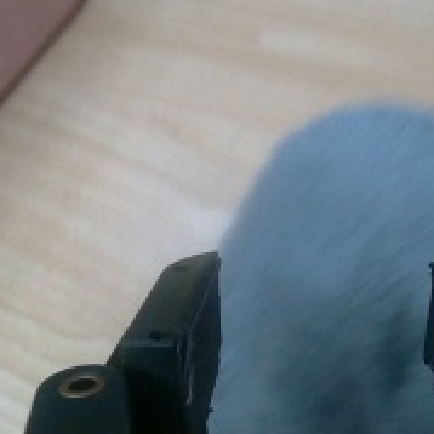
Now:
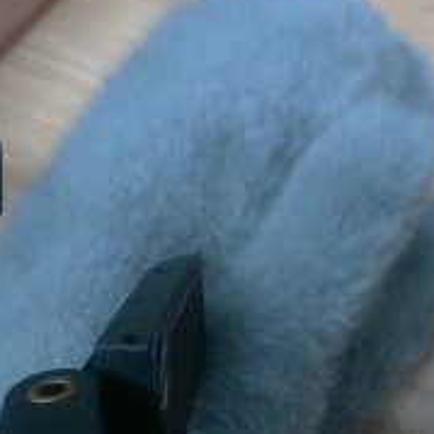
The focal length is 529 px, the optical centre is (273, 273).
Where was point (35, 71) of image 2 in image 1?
[40, 126]
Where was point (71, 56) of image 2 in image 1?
[80, 111]
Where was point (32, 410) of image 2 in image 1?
on the gripper
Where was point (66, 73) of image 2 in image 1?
[77, 130]
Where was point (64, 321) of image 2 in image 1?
out of view
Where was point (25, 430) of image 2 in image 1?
on the gripper
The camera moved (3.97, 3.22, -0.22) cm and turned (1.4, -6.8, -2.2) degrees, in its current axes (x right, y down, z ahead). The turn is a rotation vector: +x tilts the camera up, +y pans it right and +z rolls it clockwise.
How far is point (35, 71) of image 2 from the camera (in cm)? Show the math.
Match in image 1: (40, 126)
Lens distortion: small
With the camera's turn undone = (40, 126) rotated by (-1.4, 6.8, 2.2) degrees = (118, 139)
Shift in x = 118 - 35 = 83 px
Pixels from centre = 118 - 273 = -155 px
Depth = (focal length * move right - pixels from centre * move ahead) / shift = (529 * 3.97 - (-155) * (-0.22)) / 83 = (2100.13 - 34.1) / 83 = 2066.03 / 83 = 24.9 cm
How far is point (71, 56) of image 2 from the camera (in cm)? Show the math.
Match in image 1: (80, 111)
Lens distortion: small
With the camera's turn undone = (80, 111) rotated by (-1.4, 6.8, 2.2) degrees = (155, 125)
Shift in x = 155 - 71 = 84 px
Pixels from centre = 155 - 273 = -118 px
Depth = (focal length * move right - pixels from centre * move ahead) / shift = (529 * 3.97 - (-118) * (-0.22)) / 84 = (2100.13 - 25.96) / 84 = 2074.17 / 84 = 24.7 cm
